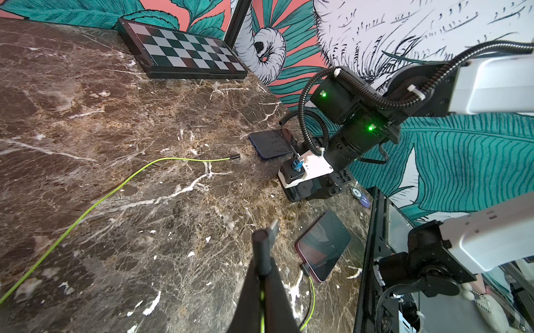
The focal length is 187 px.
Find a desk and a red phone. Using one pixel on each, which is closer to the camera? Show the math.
Desk: pixel (144, 115), depth ≈ 32.3 cm
Red phone: pixel (324, 245), depth ≈ 35.8 cm
Compare the depths: 32.3 < 35.8
Answer: desk
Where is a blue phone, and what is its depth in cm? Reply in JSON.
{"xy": [270, 143], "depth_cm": 45.7}
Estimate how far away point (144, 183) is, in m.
0.260
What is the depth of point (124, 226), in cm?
22.1
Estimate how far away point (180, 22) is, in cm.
54.8
